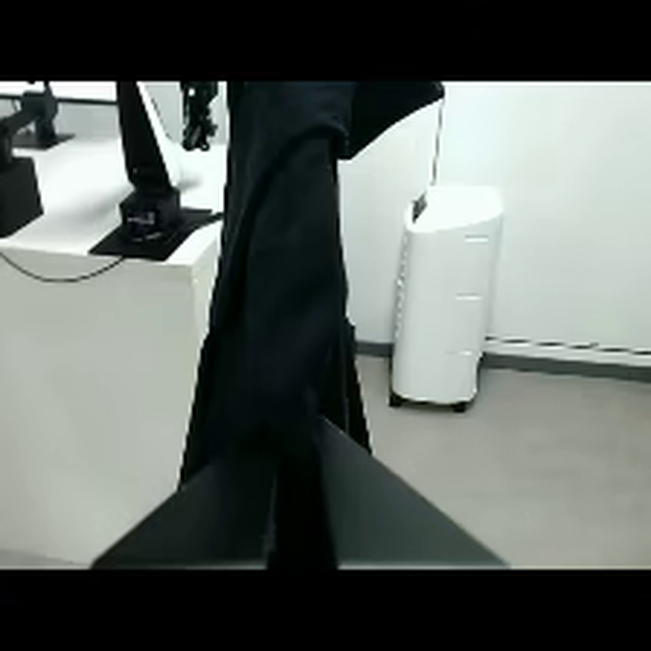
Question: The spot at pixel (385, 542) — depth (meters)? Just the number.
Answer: 0.103

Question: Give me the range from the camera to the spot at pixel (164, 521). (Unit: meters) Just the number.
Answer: 0.108

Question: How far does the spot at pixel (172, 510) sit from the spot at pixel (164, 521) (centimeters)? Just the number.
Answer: 0.4

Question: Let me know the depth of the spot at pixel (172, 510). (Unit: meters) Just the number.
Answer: 0.112

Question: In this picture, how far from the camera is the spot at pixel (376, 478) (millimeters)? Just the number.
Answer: 127

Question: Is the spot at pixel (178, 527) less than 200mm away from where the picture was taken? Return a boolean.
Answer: True

